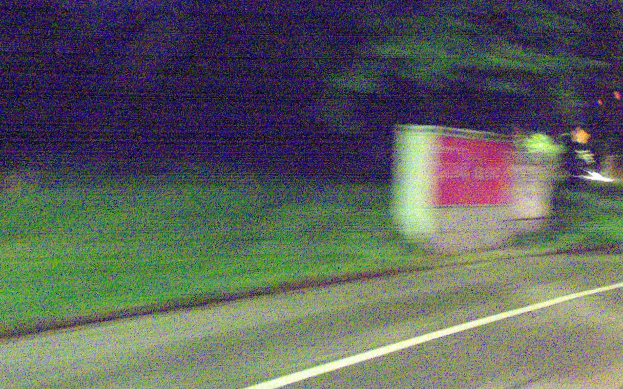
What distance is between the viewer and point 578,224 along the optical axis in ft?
32.5

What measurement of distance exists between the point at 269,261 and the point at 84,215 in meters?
2.21

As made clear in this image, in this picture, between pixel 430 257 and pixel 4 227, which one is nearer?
pixel 4 227

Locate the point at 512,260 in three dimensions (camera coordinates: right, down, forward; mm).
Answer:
(3091, 985, 7542)

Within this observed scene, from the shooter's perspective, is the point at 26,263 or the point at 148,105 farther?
the point at 148,105

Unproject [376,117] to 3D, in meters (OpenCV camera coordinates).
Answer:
(3.04, -3.45, 23.43)

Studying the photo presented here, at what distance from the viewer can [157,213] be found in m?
6.50

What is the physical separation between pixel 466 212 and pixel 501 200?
88 centimetres

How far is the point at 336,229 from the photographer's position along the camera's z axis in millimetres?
7302

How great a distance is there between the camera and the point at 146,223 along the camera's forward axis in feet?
20.6

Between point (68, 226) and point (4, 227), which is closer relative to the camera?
point (4, 227)

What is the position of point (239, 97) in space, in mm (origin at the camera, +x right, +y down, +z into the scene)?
(-2297, -3049, 16920)

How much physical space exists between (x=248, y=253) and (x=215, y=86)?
38.8 ft

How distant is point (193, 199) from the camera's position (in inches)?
283

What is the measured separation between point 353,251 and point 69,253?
128 inches

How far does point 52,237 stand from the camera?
549 cm

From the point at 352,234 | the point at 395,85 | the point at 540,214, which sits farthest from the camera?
the point at 395,85

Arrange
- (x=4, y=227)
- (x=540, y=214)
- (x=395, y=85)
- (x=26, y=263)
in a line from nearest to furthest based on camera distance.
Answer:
1. (x=26, y=263)
2. (x=4, y=227)
3. (x=540, y=214)
4. (x=395, y=85)

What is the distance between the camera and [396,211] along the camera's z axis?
841 cm

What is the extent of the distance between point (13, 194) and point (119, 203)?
42.6 inches

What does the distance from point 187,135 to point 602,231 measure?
11.4 metres

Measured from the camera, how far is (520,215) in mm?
8785

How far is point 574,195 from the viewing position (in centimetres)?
1280
